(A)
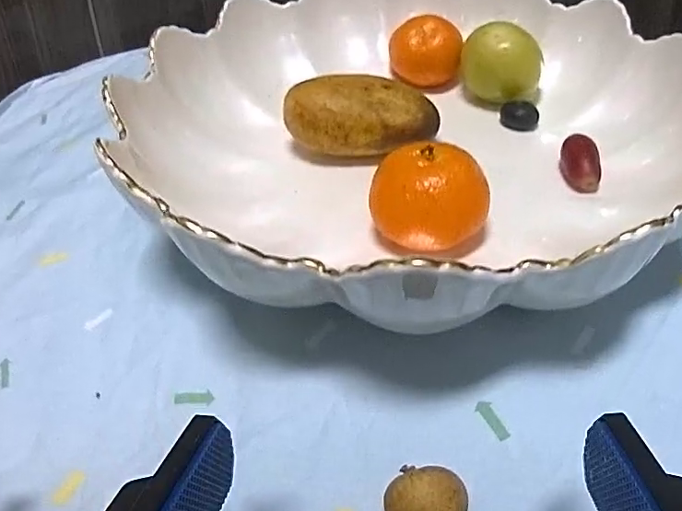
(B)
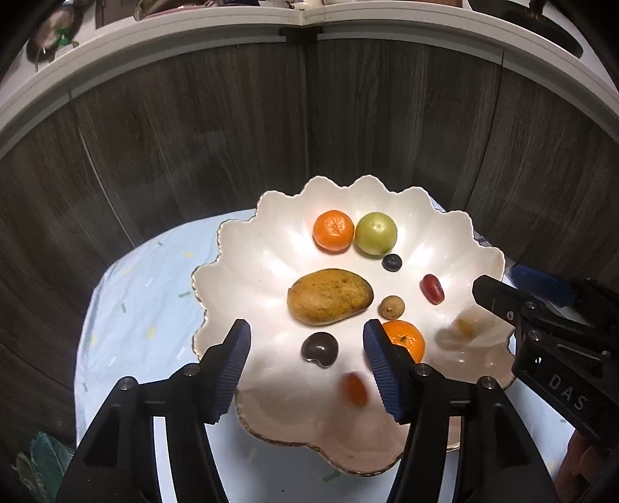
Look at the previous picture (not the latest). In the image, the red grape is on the right.
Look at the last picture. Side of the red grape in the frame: right.
